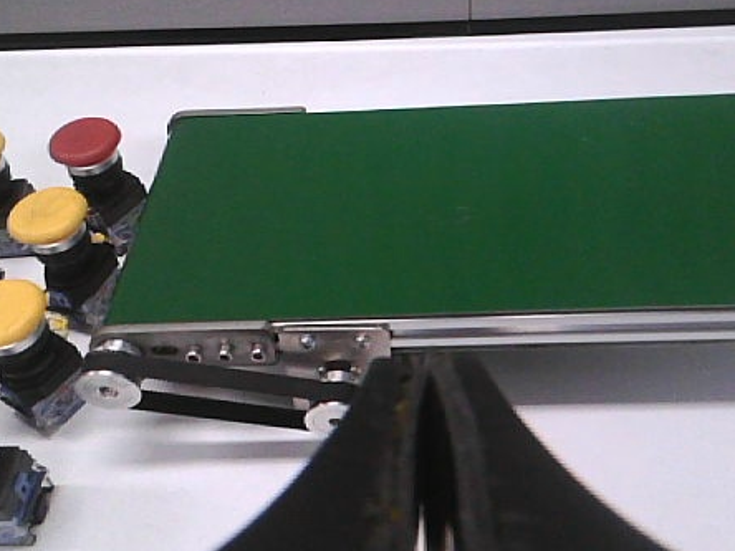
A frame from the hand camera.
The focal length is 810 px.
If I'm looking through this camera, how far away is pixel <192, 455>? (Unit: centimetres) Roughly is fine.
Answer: About 40 cm from the camera.
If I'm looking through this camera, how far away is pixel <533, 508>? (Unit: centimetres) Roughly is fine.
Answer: About 8 cm from the camera.
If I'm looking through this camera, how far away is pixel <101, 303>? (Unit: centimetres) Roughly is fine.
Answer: About 45 cm from the camera.
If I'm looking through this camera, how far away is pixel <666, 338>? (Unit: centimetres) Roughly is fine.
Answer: About 35 cm from the camera.
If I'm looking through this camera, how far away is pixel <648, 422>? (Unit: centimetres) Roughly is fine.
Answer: About 39 cm from the camera.
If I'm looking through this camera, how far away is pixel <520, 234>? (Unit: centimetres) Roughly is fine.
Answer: About 38 cm from the camera.
